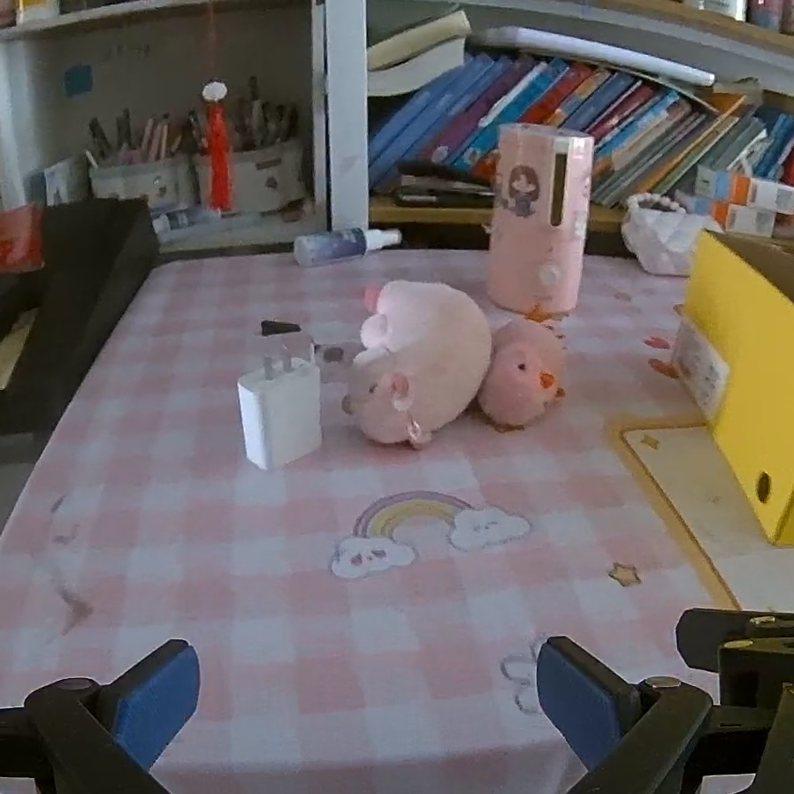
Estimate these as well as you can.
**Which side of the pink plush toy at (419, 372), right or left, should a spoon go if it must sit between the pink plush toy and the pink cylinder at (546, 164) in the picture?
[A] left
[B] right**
[B] right

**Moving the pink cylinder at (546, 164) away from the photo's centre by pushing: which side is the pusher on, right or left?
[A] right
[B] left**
[B] left

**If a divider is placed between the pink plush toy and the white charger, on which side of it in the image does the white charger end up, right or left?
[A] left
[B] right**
[A] left

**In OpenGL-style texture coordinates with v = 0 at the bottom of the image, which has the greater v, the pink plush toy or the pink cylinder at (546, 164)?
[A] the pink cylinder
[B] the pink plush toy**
[A] the pink cylinder

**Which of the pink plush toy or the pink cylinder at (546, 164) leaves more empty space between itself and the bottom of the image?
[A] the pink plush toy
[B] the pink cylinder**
[B] the pink cylinder

